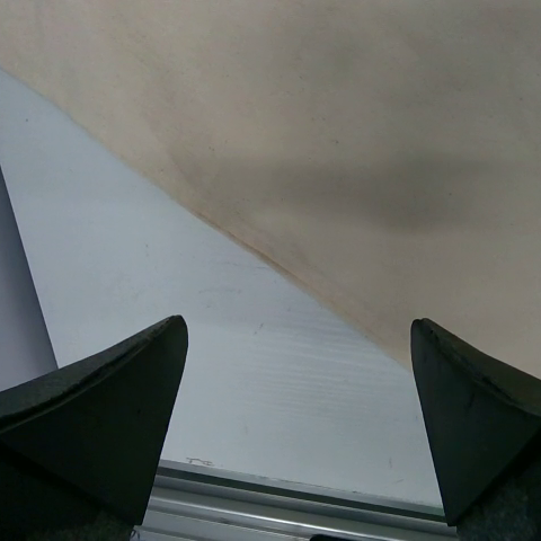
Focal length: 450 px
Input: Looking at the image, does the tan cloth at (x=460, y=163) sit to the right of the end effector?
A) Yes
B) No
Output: A)
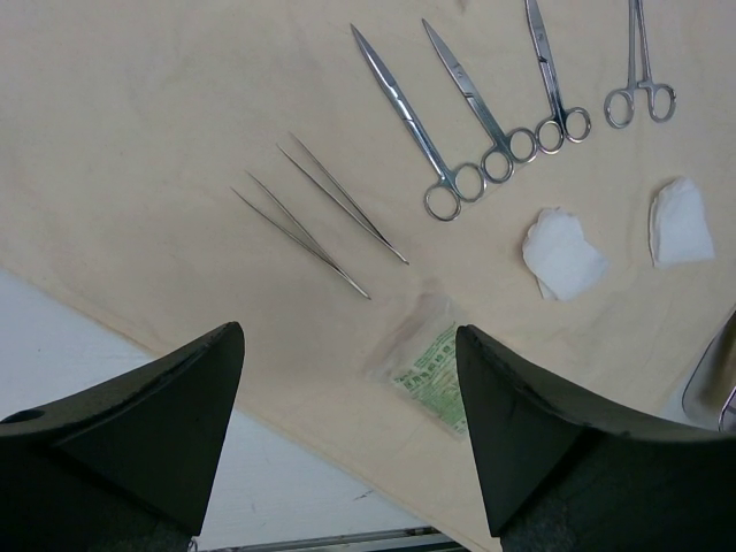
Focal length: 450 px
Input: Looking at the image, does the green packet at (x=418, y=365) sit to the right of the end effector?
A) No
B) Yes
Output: B)
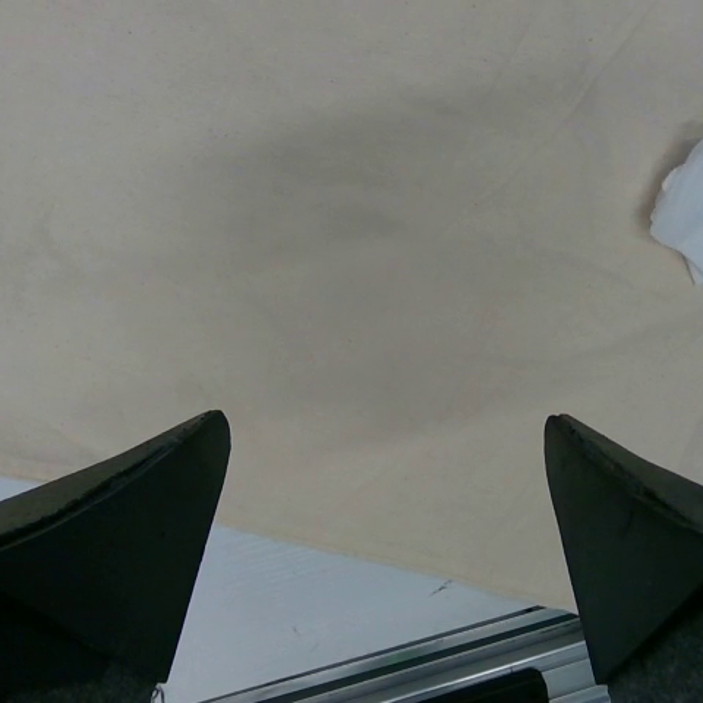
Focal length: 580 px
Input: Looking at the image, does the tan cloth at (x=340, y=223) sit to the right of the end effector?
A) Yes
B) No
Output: B)
